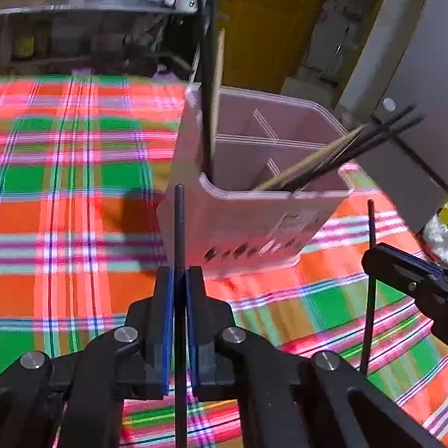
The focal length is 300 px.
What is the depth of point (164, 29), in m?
1.58
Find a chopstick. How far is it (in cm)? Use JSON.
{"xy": [371, 143], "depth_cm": 17.3}
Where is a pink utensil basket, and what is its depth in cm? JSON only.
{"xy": [238, 229], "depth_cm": 23.2}
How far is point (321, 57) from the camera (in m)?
3.26
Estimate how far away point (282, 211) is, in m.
0.23
